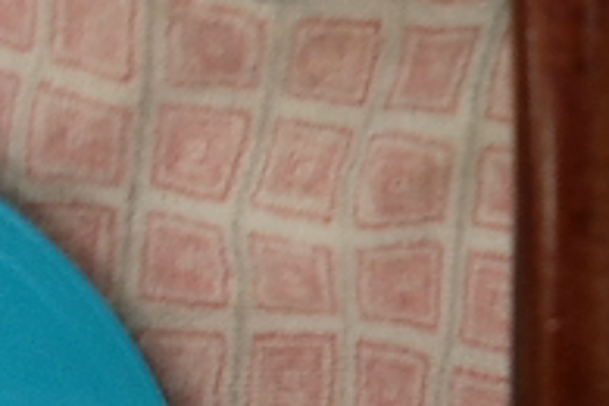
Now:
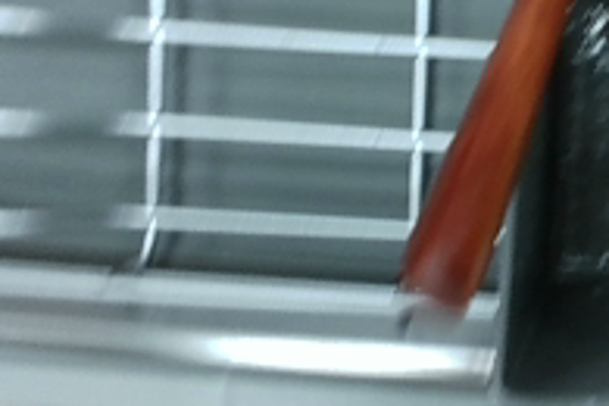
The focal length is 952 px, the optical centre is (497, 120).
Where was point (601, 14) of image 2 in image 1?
out of view
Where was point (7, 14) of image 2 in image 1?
out of view
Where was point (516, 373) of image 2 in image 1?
out of view
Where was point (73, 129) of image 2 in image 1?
out of view
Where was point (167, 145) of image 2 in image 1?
out of view
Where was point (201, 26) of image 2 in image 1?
out of view
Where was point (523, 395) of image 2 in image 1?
out of view
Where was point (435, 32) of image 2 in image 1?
out of view
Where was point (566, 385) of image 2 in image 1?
out of view
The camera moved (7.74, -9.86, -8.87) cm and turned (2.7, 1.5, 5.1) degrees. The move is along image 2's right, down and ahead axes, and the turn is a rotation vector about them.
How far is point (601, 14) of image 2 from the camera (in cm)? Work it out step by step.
Match in image 1: out of view, so can't triangulate
Estimated depth ≈ 30.0 cm
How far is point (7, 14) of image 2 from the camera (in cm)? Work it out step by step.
Match in image 1: out of view, so can't triangulate
Estimated depth ≈ 32.5 cm
